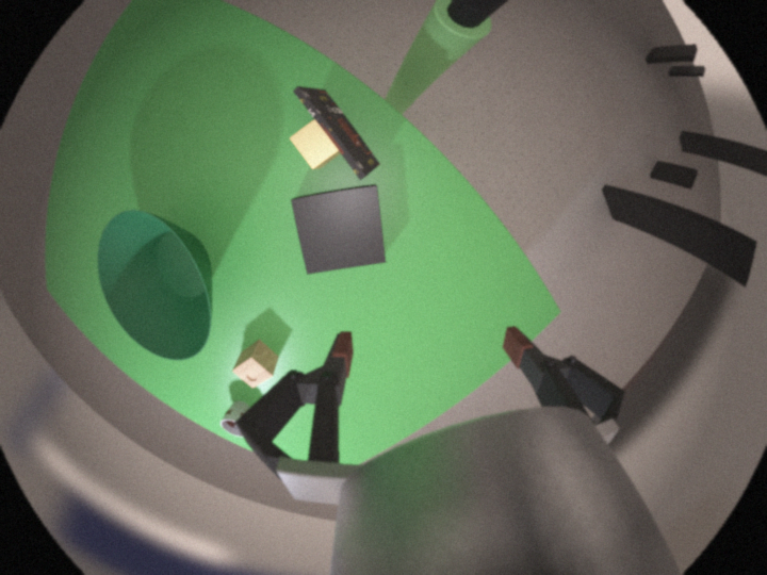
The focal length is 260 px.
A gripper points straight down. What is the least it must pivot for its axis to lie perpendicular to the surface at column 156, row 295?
61 deg
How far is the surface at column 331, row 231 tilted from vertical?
90 deg
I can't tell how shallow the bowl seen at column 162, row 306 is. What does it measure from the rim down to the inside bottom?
0.11 m
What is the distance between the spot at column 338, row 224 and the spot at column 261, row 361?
0.27 m
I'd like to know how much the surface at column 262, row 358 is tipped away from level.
89 deg
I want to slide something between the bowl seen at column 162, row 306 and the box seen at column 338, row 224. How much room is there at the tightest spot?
0.13 m
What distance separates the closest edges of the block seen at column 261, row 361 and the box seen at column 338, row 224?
0.18 m
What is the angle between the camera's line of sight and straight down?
27 deg
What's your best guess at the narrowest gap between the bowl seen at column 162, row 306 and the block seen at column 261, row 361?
0.09 m
